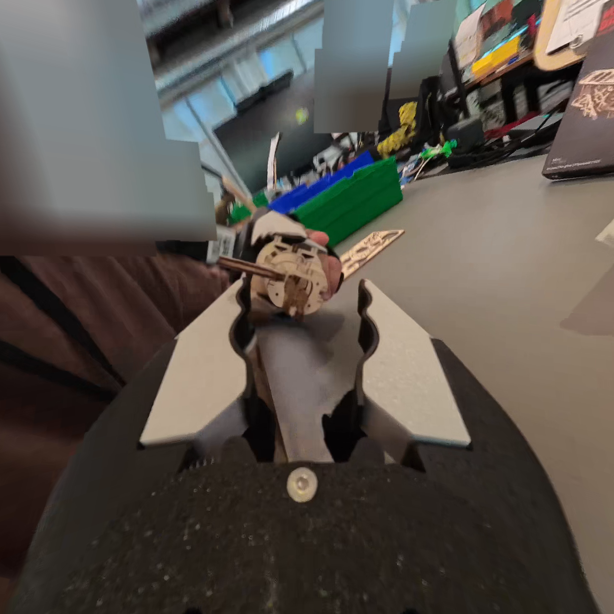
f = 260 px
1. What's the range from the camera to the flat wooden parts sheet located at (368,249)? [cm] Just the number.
49
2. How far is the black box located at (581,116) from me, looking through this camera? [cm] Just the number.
31
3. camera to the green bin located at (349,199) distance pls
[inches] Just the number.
23
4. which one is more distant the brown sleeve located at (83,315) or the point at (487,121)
point at (487,121)
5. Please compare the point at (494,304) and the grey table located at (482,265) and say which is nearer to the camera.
point at (494,304)
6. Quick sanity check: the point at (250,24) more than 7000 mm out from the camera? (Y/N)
N
